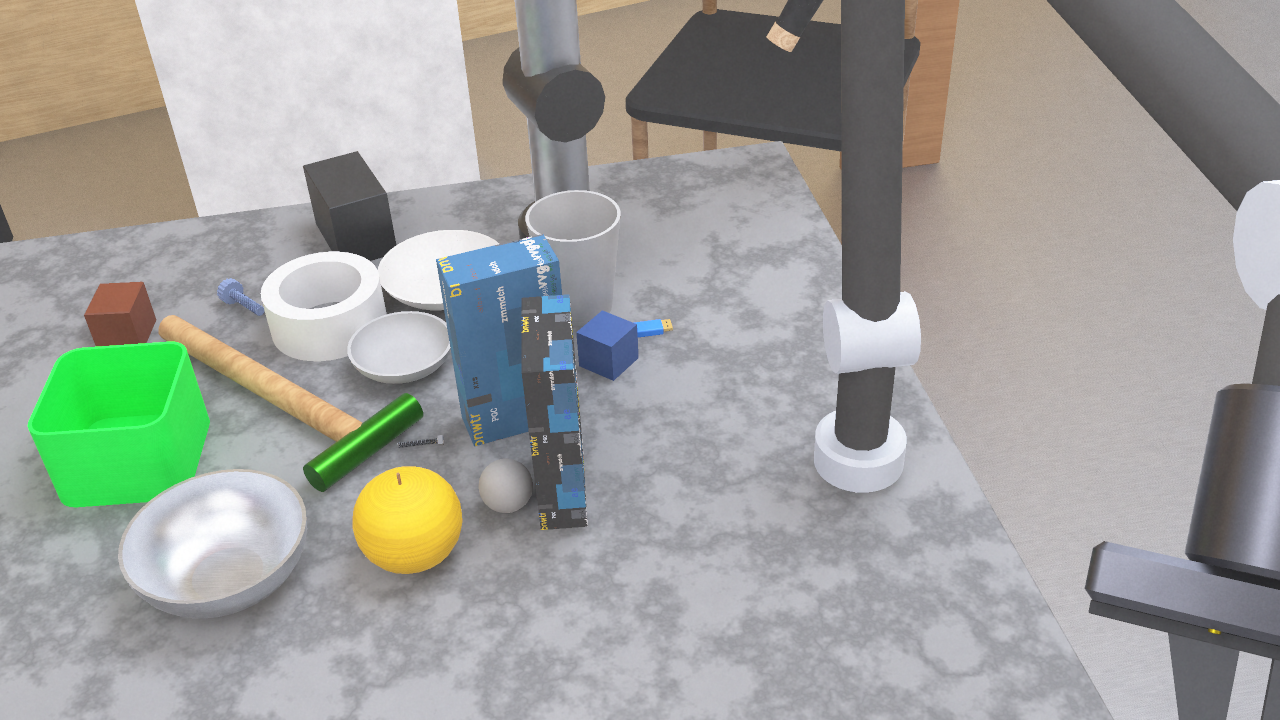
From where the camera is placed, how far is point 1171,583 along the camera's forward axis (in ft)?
1.73

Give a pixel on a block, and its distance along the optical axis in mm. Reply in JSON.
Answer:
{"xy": [120, 314], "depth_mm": 1179}

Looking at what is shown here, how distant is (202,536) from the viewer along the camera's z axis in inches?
39.59

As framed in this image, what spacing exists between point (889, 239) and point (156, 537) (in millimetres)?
593

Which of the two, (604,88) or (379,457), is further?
(604,88)

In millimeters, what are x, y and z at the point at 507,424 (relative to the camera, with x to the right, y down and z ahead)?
(-112, 54, 1087)

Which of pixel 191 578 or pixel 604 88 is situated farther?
pixel 604 88

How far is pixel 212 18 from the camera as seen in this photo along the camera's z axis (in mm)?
2345

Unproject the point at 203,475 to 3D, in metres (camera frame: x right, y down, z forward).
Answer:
(-0.339, 0.090, 1.003)

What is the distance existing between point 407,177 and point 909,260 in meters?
1.03

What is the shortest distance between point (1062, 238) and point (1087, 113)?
0.56 meters

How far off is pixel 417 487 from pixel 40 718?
0.30m

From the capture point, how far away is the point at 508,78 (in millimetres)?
1215

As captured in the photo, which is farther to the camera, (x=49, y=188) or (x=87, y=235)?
(x=49, y=188)

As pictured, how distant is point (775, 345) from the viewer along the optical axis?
118.1 cm

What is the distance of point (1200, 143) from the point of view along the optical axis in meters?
0.58

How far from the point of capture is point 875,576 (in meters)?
0.96

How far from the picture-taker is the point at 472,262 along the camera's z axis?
3.307ft
